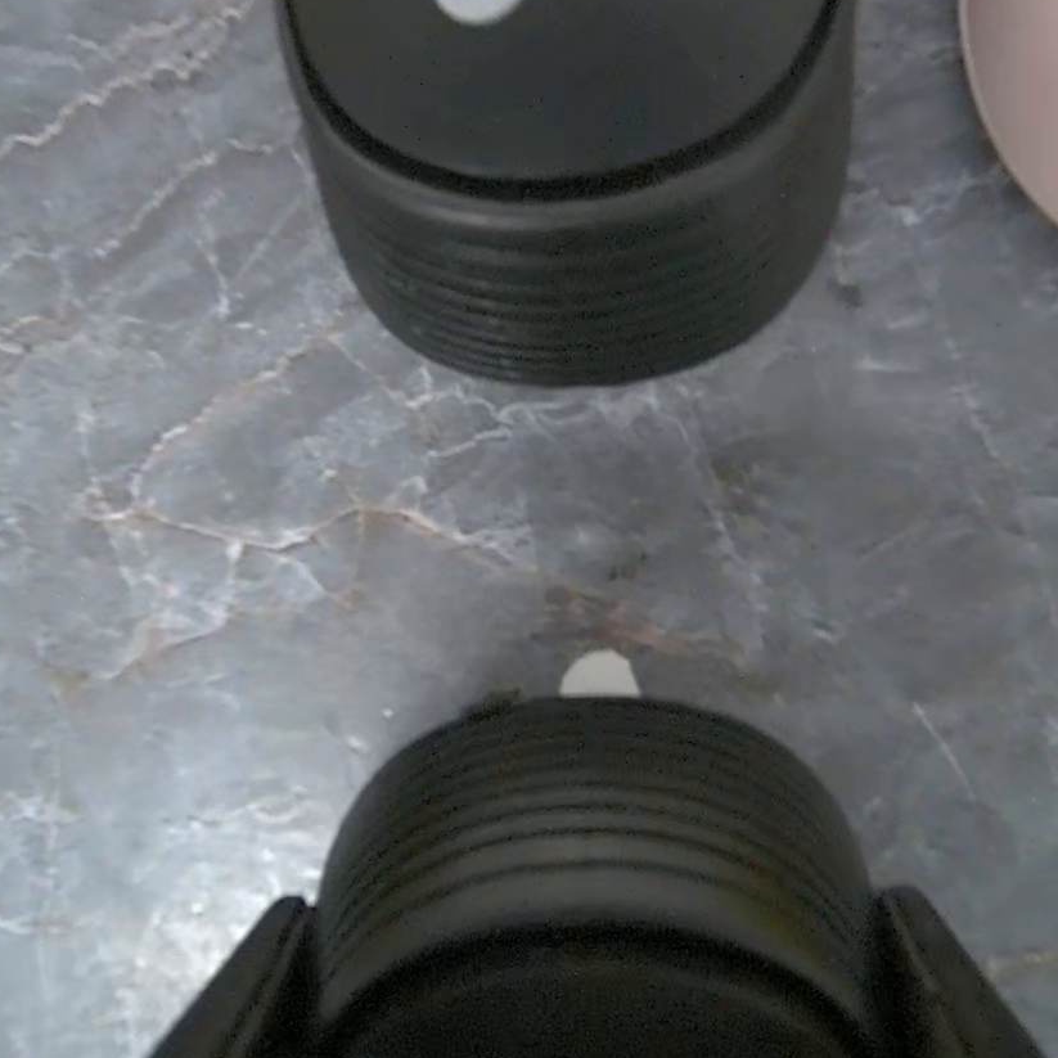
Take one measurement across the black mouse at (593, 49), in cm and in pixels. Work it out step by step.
True span ≈ 4.9 cm
Edges: (284, 49), (851, 49)
Apparent span = 851 − 284 = 567 px
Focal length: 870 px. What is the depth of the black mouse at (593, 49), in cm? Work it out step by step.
Depth = focal length × true span ÷ apparent span = 870 × 4.9 ÷ 567 = 7.5 cm
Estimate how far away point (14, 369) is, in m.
0.110
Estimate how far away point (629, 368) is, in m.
0.085
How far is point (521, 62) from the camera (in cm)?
7.2
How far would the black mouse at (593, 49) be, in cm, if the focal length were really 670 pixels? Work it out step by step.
Depth = focal length × true span ÷ apparent span = 670 × 4.9 ÷ 567 = 5.8 cm
